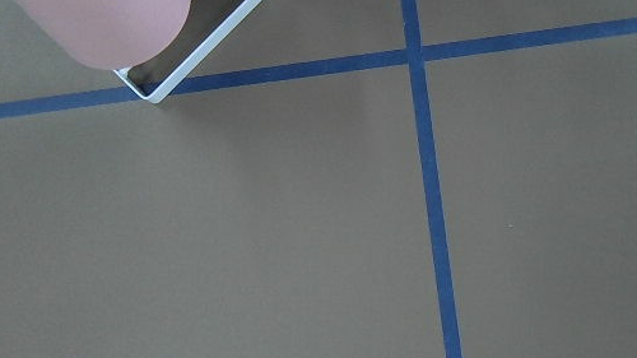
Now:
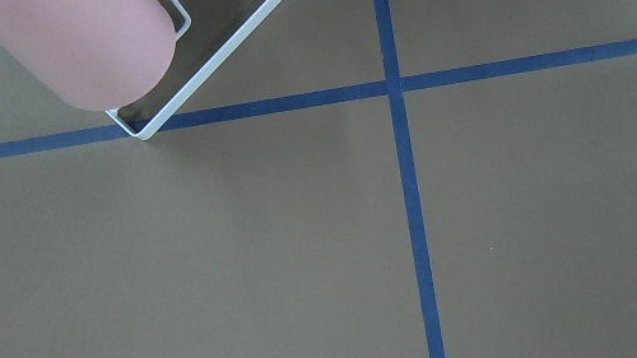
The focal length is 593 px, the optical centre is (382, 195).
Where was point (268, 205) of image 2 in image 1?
[281, 175]
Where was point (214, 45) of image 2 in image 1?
[229, 6]
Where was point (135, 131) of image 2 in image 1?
[145, 94]
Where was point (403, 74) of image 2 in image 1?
[424, 43]
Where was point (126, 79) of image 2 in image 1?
[139, 37]
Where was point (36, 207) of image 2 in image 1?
[41, 169]
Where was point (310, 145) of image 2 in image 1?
[326, 114]
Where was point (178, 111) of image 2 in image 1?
[191, 74]
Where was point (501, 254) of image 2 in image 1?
[520, 232]
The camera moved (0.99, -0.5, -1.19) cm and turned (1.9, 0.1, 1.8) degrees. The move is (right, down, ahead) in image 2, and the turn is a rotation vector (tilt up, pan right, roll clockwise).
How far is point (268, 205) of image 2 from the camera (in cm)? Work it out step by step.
Same point in image 1: (281, 175)
Lens distortion: small
With the camera's turn undone = (281, 175) rotated by (-1.9, -0.1, -1.8) degrees = (280, 198)
Shift in x = 280 - 268 = 12 px
Pixels from centre = 280 - 382 = -102 px
Depth = (focal length * move right - pixels from centre * move ahead) / shift = (593 * 0.99 - (-102) * (-1.19)) / 12 = (587.07 - 121.38) / 12 = 465.69 / 12 = 38.8 cm
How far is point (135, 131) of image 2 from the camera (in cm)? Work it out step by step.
Same point in image 1: (145, 94)
Lens distortion: small
With the camera's turn undone = (145, 94) rotated by (-1.9, -0.1, -1.8) degrees = (142, 122)
Shift in y = 122 - 131 = -9 px, too small to triangulate
Depth ≈ 39.3 cm
